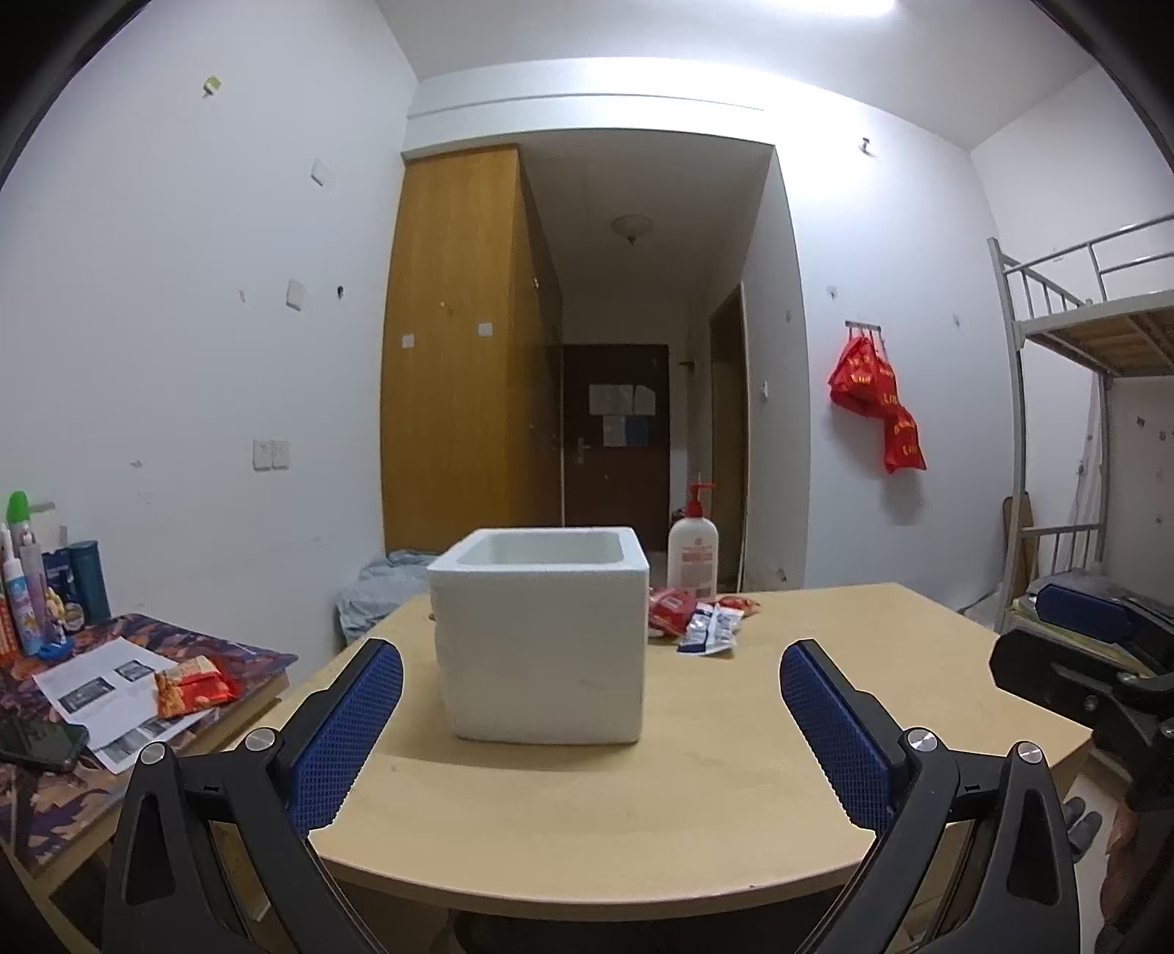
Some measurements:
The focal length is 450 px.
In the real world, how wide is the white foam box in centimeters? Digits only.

16.8

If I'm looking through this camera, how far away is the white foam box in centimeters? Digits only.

33.7

